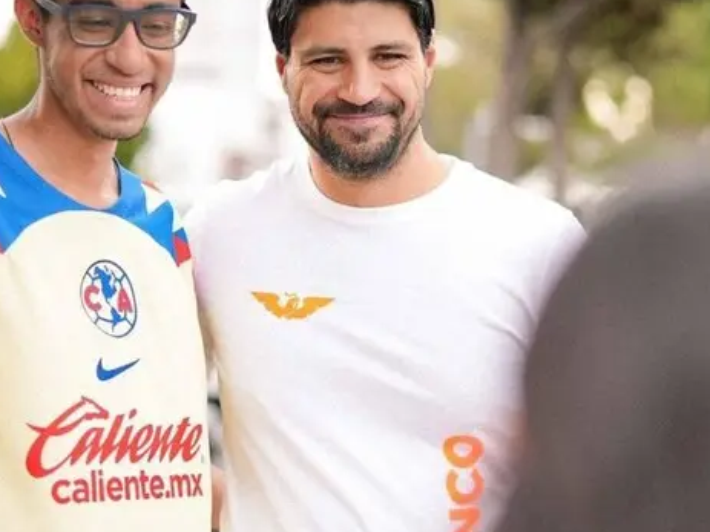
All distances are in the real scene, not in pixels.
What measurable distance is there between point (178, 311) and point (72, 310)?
180 mm

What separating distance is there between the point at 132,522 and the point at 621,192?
1.30 meters

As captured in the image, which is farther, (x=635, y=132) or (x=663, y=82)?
(x=663, y=82)

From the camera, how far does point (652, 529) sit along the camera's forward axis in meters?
1.04

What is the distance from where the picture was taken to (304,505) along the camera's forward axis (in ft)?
8.04

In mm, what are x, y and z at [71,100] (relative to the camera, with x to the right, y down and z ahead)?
(-367, -214, 2332)

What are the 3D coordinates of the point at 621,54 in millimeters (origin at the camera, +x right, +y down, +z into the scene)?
(579, -459, 3898)

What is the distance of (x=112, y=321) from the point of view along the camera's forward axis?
2272 millimetres

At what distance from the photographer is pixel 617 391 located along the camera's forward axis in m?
1.04

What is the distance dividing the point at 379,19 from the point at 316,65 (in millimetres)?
108

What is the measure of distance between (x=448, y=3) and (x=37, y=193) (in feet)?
8.45

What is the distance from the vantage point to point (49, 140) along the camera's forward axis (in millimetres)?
2339

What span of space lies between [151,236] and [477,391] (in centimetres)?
49

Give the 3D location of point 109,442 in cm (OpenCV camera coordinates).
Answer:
(-30, 22, 223)

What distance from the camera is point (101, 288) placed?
2277 millimetres

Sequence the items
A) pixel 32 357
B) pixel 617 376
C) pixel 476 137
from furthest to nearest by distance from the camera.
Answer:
pixel 476 137, pixel 32 357, pixel 617 376

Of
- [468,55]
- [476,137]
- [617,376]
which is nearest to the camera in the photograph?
[617,376]

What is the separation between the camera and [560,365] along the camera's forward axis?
105 cm

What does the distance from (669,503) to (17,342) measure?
131cm

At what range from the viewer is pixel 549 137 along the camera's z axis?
6145 millimetres

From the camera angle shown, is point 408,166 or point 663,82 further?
point 663,82

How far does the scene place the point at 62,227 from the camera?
2.27 meters

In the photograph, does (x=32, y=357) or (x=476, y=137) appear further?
(x=476, y=137)
